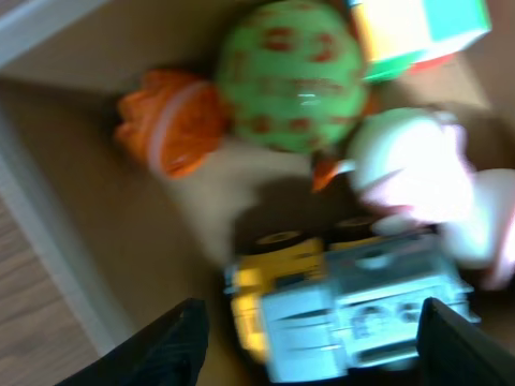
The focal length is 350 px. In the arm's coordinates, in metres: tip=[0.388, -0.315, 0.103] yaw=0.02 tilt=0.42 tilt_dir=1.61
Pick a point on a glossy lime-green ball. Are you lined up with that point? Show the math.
Glossy lime-green ball: at (290, 73)
Spot straight below the gripper: (305, 273)
Gap right in the image ~ -0.007 m
Gap up in the image ~ 0.078 m
Image right, in the arm's axes = (cos(yaw), sin(yaw)) = (cos(0.02), sin(0.02)) = (1.000, 0.020)
Image up, in the arm's axes = (-sin(yaw), cos(yaw)) = (-0.020, 1.000)
Move = gap right * image right + gap up * image up = -0.007 * (1.000, 0.020) + 0.078 * (-0.020, 1.000) = (-0.009, 0.078) m
Target = tip + move = (0.388, -0.315) + (-0.009, 0.078) = (0.379, -0.237) m
Length of the move = sqrt((-0.009)**2 + 0.078**2) = 0.079 m
Lined up (within 0.02 m)? 0.079 >= 0.02, so no
